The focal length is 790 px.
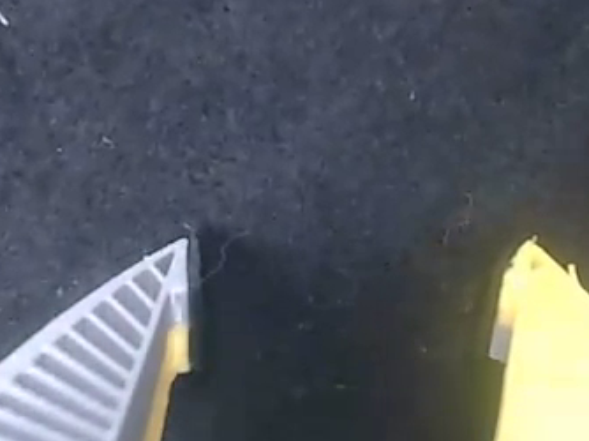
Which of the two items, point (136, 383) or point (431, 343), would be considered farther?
point (431, 343)

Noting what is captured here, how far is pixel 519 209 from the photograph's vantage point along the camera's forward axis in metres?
0.129

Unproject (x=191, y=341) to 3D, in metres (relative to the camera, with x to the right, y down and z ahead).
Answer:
(-0.015, 0.018, 0.120)

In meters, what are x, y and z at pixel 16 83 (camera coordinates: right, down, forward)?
(-0.043, -0.021, 0.123)

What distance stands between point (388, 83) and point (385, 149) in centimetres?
1.0

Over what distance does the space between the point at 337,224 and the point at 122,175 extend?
0.115ft

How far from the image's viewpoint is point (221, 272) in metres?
0.130

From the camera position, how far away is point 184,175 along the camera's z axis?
12.6 cm

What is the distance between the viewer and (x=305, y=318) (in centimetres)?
13.2

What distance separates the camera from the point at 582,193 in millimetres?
128

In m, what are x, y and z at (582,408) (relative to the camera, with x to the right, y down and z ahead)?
(0.032, 0.021, 0.091)

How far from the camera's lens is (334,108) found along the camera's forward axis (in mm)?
125

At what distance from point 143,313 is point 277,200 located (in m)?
0.029

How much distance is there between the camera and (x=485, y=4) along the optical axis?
122mm

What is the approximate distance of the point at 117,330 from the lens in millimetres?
106

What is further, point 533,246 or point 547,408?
point 533,246

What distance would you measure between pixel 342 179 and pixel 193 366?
1.54 inches

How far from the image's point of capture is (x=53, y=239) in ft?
0.419

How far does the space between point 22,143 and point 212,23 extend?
35mm

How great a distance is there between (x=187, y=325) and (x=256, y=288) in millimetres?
19

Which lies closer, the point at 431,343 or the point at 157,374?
the point at 157,374
